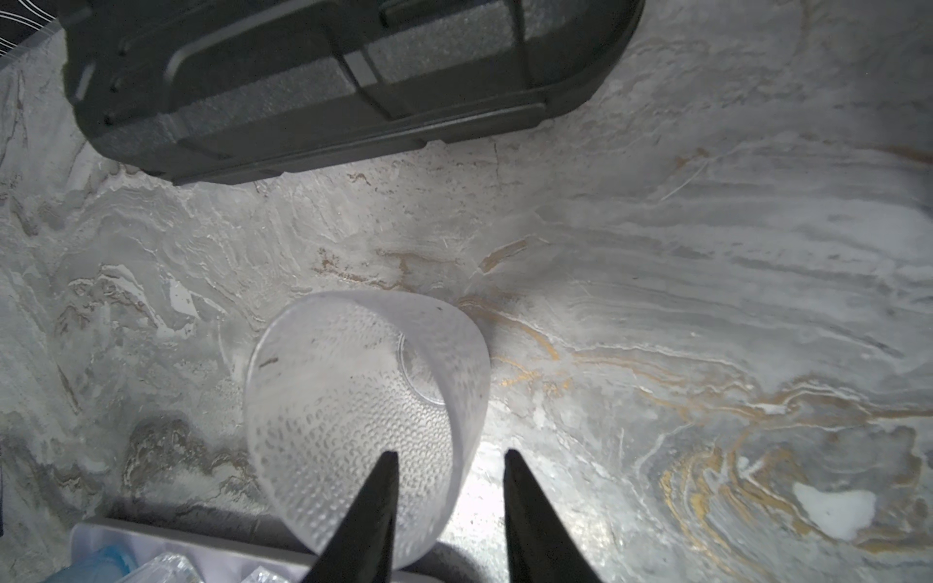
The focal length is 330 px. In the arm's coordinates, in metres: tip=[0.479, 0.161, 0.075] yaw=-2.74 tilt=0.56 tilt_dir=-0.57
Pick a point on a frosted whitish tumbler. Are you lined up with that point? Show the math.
Frosted whitish tumbler: at (400, 367)
Where the gripper would land: (498, 399)
Error right in the picture ≈ -0.049 m
Error up in the picture ≈ 0.011 m
Picture right, in the arm's axes = (cos(yaw), sin(yaw)) = (cos(-2.74), sin(-2.74)) = (-0.920, -0.391)
Picture up, in the arm's axes = (-sin(yaw), cos(yaw)) = (0.391, -0.920)
Move = error right · picture right + error up · picture up = -0.049 · (-0.920, -0.391) + 0.011 · (0.391, -0.920) = (0.049, 0.009) m
Target = tip + move = (0.479, 0.161) + (0.049, 0.009) = (0.528, 0.170) m
Length of the move = √(0.049² + 0.009²) = 0.050 m
Lined up (within 0.02 m)? 0.050 ≥ 0.02, so no
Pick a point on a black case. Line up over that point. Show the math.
Black case: at (231, 92)
Where the gripper would land: (498, 399)
Error right in the picture ≈ -0.084 m
Error up in the picture ≈ 0.114 m
Picture right, in the arm's axes = (cos(yaw), sin(yaw)) = (cos(-2.74), sin(-2.74)) = (-0.920, -0.391)
Picture up, in the arm's axes = (-sin(yaw), cos(yaw)) = (0.391, -0.920)
Move = error right · picture right + error up · picture up = -0.084 · (-0.920, -0.391) + 0.114 · (0.391, -0.920) = (0.122, -0.072) m
Target = tip + move = (0.479, 0.161) + (0.122, -0.072) = (0.601, 0.089) m
Length of the move = √(0.122² + (-0.072)²) = 0.142 m
Lined up before moving (within 0.02 m)? 0.142 ≥ 0.02, so no
